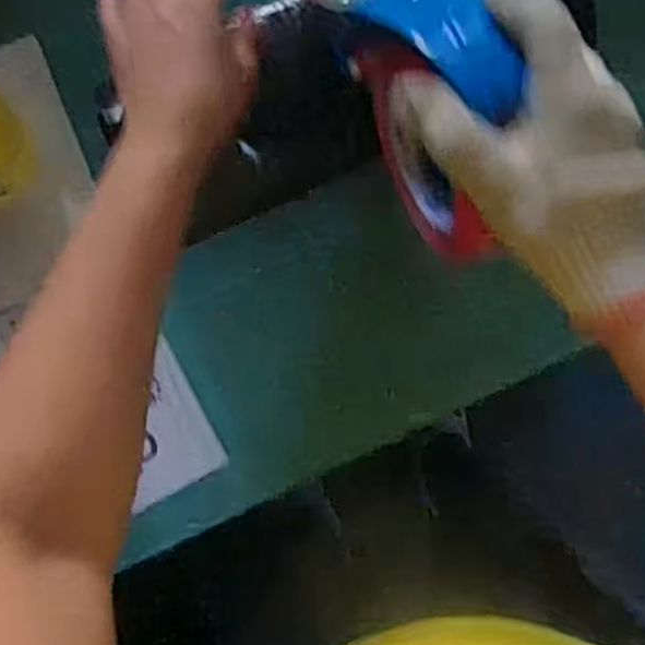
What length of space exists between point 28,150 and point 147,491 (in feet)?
0.746

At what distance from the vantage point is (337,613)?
0.532 metres

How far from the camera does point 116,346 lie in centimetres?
32.9

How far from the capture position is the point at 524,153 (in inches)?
12.74

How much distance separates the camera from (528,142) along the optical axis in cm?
32.4

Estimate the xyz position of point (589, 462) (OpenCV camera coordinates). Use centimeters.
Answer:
(16.5, 8.3, 52.6)

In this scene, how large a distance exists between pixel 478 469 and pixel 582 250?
9.73 inches

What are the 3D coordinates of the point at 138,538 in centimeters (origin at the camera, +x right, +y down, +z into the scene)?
(-11.4, 12.8, 49.4)

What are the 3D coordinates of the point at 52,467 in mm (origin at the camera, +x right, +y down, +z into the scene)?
(-103, 53, 302)

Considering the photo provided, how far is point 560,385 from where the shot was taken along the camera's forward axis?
523 millimetres

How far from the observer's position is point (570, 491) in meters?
0.531

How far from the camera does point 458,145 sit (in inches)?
12.93

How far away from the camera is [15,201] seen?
0.478m

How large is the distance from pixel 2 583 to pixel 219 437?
9.41 inches

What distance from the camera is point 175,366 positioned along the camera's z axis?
1.635 feet
